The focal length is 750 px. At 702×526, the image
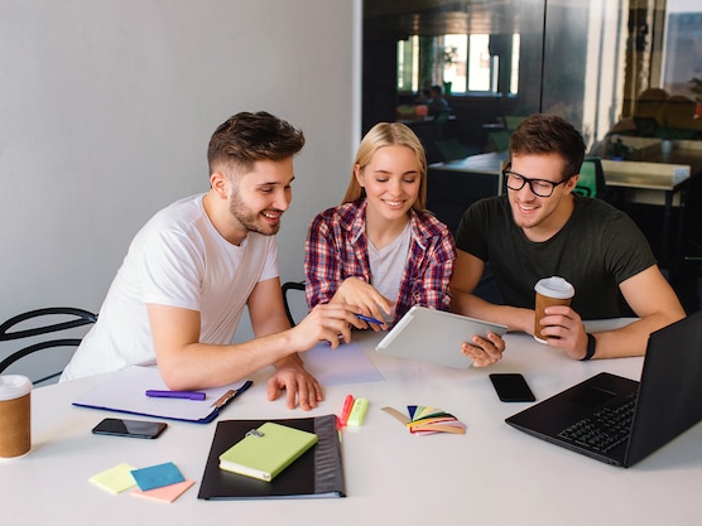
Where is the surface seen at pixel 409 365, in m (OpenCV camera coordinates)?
(0.15, 0.27, 1.96)

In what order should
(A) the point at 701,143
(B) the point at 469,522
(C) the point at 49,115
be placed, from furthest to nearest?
(A) the point at 701,143
(C) the point at 49,115
(B) the point at 469,522

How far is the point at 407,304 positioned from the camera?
2.28 meters

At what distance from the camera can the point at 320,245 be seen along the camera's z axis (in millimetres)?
2266

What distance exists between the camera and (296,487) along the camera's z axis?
1.34 metres

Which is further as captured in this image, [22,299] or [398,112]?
[398,112]

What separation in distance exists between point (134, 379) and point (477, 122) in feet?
9.08

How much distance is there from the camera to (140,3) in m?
3.12

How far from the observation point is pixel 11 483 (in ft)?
4.45

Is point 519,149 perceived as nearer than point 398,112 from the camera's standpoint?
Yes

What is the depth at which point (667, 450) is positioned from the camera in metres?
1.51

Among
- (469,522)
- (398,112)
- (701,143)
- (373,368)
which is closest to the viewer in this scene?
(469,522)

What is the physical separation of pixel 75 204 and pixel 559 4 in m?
2.50

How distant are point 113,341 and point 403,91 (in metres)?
2.69

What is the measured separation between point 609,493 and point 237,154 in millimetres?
1227

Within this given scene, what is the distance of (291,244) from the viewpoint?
160 inches

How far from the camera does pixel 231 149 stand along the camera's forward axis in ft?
6.54

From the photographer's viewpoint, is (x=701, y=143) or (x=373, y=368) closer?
(x=373, y=368)

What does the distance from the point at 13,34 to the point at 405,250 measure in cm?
164

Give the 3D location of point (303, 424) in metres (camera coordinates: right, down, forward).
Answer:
(-0.10, 0.35, 1.59)

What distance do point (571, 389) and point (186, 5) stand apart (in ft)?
8.06

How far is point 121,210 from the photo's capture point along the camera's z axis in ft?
10.5

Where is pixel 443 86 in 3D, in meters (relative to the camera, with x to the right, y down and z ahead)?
(0.52, -0.99, 4.16)
